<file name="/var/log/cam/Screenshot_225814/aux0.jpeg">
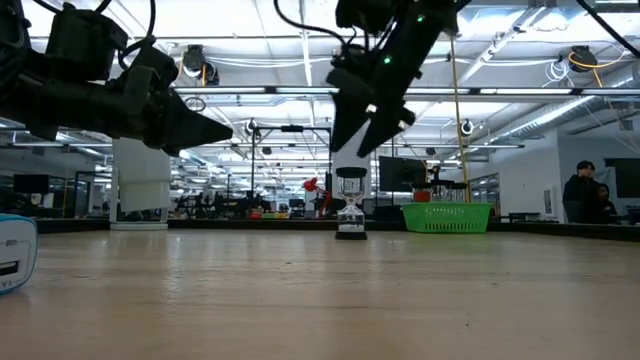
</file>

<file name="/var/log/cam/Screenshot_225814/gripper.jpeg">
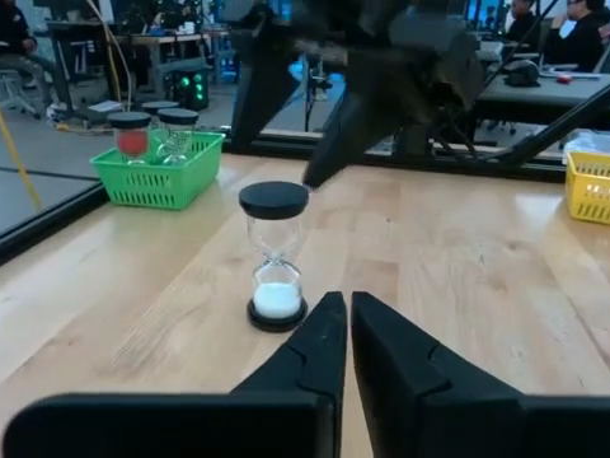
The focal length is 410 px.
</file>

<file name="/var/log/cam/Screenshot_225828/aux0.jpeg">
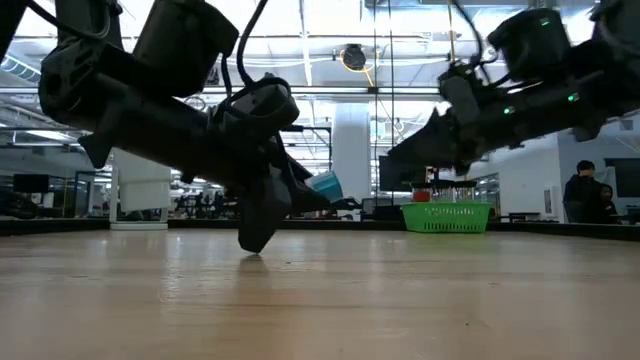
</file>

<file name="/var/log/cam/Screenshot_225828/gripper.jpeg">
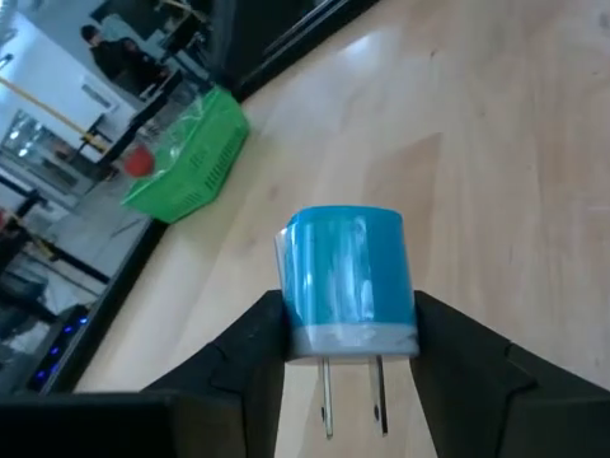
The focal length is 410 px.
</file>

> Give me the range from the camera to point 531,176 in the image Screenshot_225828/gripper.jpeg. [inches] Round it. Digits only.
6
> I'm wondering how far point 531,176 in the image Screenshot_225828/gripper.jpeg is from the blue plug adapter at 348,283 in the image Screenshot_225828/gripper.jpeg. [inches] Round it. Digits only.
5
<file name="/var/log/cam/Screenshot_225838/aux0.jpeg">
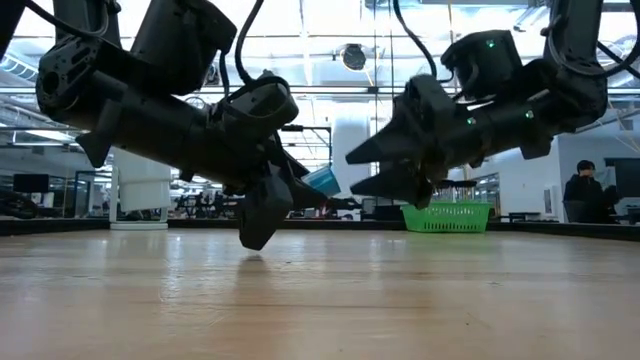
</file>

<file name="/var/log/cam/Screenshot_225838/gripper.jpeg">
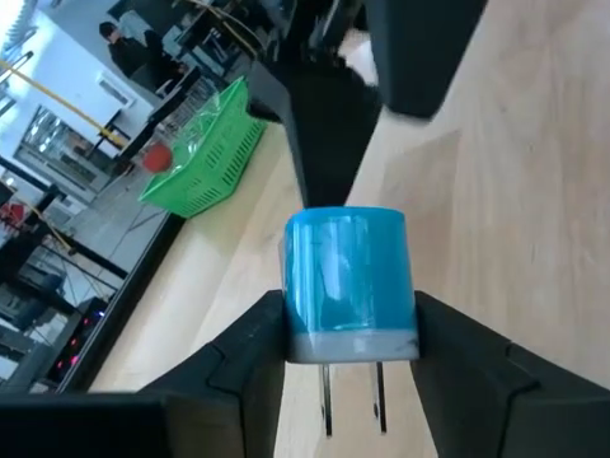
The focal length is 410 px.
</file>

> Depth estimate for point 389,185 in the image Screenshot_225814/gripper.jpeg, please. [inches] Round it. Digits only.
22
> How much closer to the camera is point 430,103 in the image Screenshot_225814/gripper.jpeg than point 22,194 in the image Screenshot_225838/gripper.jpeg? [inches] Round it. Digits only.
94
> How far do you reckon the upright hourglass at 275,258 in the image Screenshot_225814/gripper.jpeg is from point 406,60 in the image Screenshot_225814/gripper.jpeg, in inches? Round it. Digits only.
6
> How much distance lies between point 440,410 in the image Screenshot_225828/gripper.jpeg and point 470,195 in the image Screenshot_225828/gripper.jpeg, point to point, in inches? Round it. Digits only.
5
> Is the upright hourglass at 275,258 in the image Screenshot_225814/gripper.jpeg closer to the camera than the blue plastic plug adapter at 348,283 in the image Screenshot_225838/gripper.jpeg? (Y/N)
N
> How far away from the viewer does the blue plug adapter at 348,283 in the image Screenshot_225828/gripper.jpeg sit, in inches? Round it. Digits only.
3
